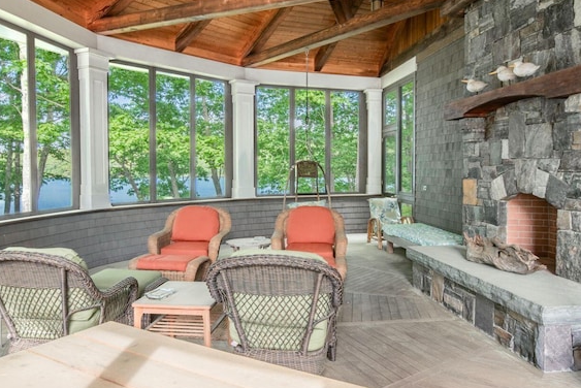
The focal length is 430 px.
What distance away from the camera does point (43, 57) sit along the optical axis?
5.92 meters

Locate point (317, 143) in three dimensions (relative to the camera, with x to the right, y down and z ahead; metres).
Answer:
(0.61, -1.14, 9.72)

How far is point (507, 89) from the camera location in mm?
4175

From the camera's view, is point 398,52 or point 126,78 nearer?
point 126,78

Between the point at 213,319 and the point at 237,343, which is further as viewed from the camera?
the point at 213,319

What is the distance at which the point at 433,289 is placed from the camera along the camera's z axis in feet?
15.6

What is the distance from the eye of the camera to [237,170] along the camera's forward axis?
882cm

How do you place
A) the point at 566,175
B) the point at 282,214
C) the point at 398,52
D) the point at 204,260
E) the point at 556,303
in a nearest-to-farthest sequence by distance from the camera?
the point at 556,303 → the point at 566,175 → the point at 204,260 → the point at 282,214 → the point at 398,52

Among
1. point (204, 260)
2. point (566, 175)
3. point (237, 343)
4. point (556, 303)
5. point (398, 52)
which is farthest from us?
point (398, 52)

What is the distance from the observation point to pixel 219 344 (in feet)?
11.5

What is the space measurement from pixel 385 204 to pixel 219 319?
5470mm

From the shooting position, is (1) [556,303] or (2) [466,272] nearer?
(1) [556,303]

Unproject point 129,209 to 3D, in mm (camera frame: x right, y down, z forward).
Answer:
(-2684, 266, 7073)

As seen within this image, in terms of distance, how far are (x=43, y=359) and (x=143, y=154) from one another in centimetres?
642

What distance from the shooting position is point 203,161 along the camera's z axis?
27.9 feet

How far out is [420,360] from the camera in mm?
3245

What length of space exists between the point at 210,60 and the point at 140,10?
187cm

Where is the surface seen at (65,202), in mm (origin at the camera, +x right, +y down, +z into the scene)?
(-3317, 129, 6245)

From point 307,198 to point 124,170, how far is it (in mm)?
4005

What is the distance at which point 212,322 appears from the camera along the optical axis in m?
3.89

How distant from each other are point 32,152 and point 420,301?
5239mm

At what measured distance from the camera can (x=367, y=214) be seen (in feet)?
32.3

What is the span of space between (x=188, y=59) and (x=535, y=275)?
266 inches
